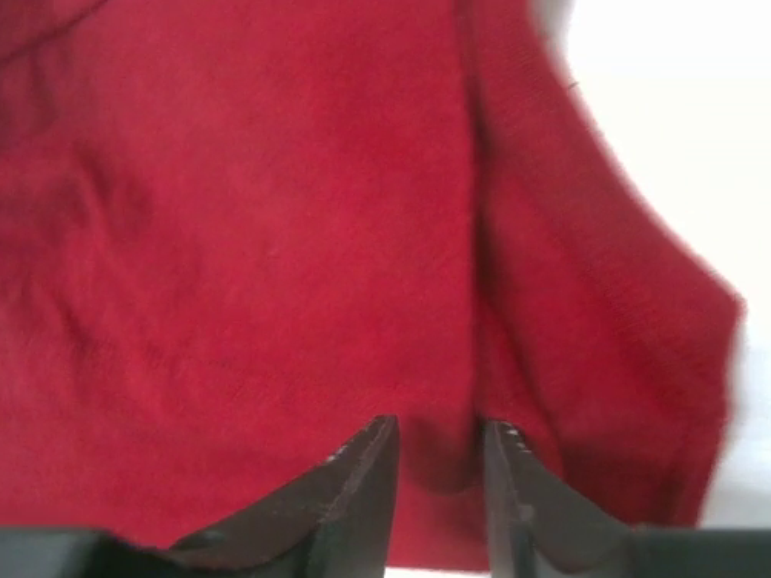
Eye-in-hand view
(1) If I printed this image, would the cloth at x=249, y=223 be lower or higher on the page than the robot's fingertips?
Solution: higher
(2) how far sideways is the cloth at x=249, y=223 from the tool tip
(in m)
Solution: left: 0.057
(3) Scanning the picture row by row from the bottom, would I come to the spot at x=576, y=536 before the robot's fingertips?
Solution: yes
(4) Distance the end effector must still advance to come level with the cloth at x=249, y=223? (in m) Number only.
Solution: 0.063
